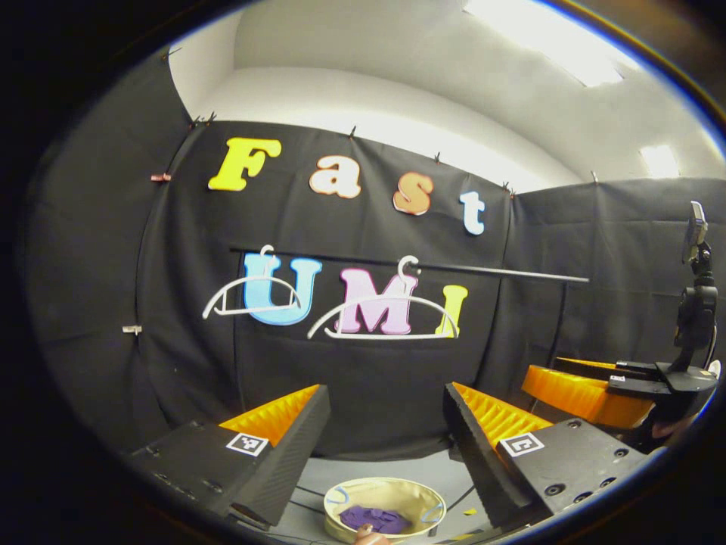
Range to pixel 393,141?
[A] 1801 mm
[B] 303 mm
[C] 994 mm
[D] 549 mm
C

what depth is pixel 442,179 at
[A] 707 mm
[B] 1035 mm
B

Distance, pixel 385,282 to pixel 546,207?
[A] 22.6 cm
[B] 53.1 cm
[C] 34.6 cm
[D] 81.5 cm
D

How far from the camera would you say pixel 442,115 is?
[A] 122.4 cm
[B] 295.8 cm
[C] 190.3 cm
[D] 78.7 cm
A

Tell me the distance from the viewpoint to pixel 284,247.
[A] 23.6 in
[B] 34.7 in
B

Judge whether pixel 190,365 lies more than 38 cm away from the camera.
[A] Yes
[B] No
A

